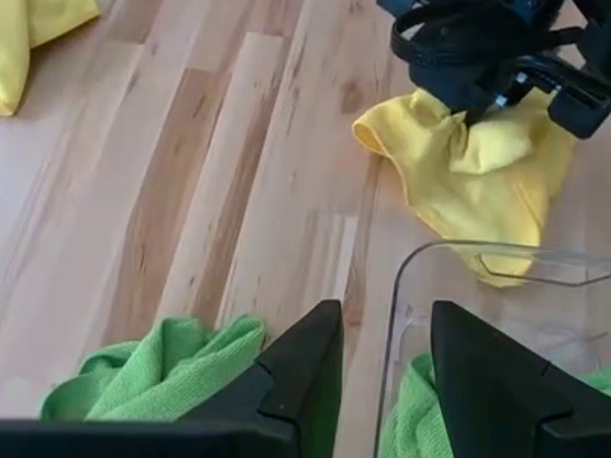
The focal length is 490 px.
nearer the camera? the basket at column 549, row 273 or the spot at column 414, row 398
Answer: the spot at column 414, row 398
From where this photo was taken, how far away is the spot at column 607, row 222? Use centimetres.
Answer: 36.9 cm
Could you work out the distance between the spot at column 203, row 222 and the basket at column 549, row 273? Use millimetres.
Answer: 269 mm
